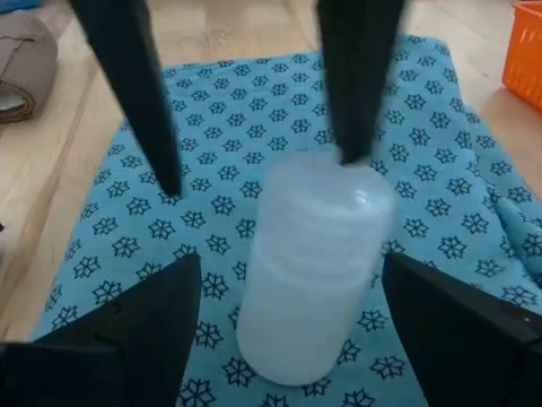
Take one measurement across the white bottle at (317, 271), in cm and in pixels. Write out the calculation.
Real size ≈ 3.0 cm
Edge pixels: (250, 258), (370, 281)
Size in pixels = √((370 − 250)² + (281 − 258)²) = 122 px
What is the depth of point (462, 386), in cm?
7.2
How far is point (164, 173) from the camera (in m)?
0.092
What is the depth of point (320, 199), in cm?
7.8
